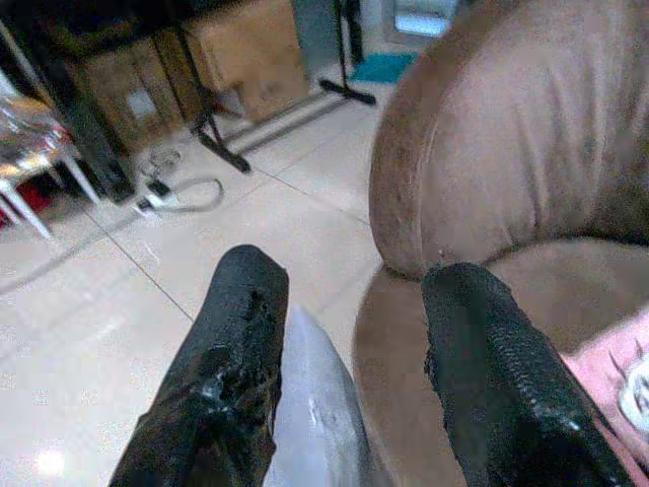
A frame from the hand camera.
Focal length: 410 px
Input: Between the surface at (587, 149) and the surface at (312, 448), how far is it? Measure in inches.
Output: It comes to 20.3 in.
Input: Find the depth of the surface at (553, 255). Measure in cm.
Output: Roughly 60.4 cm from the viewpoint.
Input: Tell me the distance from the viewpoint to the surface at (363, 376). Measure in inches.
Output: Approximately 21.2 in.
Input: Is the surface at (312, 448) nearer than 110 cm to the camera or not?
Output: yep
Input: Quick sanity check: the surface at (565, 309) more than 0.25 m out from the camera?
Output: yep
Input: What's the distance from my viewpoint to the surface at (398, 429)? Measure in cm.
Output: Its depth is about 47.3 cm.
